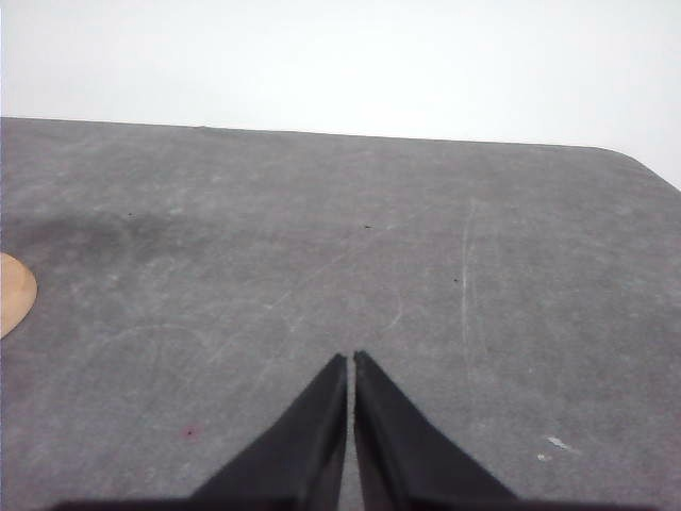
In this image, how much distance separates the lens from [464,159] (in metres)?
0.643

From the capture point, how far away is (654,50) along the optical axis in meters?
0.636

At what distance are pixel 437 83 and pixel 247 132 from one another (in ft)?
0.912

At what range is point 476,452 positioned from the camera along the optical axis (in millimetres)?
249

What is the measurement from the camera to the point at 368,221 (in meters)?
0.469

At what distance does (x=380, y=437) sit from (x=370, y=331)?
0.246m

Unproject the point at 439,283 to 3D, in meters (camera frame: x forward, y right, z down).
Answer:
(0.383, 0.072, 0.024)

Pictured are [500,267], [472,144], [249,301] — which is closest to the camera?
[249,301]

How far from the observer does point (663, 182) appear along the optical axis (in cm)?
60.1

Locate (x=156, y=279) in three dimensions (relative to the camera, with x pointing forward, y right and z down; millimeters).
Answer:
(369, -147, 19)

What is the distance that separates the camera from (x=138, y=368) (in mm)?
288

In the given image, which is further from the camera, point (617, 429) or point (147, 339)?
point (147, 339)

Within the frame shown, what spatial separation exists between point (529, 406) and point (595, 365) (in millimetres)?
64

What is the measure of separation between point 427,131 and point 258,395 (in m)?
0.528

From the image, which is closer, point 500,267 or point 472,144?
point 500,267

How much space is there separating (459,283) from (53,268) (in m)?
0.317

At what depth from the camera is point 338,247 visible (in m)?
0.425

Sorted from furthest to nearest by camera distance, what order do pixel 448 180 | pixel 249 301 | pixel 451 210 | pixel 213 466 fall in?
1. pixel 448 180
2. pixel 451 210
3. pixel 249 301
4. pixel 213 466

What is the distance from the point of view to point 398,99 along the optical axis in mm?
681

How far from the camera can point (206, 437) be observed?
0.250 metres

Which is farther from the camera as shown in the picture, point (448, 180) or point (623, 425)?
point (448, 180)

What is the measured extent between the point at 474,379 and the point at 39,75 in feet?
2.364

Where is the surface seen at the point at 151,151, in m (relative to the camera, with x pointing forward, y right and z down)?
(0.607, -0.249, -0.129)
